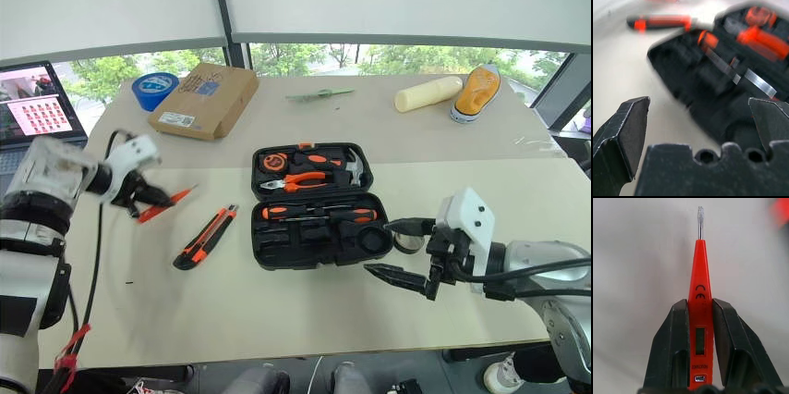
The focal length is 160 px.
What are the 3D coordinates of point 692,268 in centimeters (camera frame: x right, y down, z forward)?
(0.1, -1.5, 9.2)

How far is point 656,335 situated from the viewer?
6.8 cm

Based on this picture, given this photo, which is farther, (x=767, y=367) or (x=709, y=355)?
(x=709, y=355)

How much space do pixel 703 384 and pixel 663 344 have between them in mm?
45

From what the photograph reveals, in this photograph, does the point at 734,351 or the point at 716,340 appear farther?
the point at 716,340

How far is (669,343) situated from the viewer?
6.4 cm

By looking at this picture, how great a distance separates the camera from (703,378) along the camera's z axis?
0.306 ft

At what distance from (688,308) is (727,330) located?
0.093ft

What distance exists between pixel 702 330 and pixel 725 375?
2.8 cm

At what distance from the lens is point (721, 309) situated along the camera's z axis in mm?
80

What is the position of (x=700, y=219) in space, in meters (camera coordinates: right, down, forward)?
(0.005, -0.046, 0.097)

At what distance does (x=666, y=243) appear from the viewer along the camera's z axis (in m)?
0.112

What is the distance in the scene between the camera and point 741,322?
0.072m

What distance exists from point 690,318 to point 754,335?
3.5 centimetres

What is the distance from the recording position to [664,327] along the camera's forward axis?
7.1cm

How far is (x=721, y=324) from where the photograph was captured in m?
0.075

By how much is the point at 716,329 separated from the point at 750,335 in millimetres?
19

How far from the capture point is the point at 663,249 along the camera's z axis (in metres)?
0.113

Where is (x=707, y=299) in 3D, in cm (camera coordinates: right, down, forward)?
(0.9, 0.2, 9.1)

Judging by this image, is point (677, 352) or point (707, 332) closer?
point (677, 352)
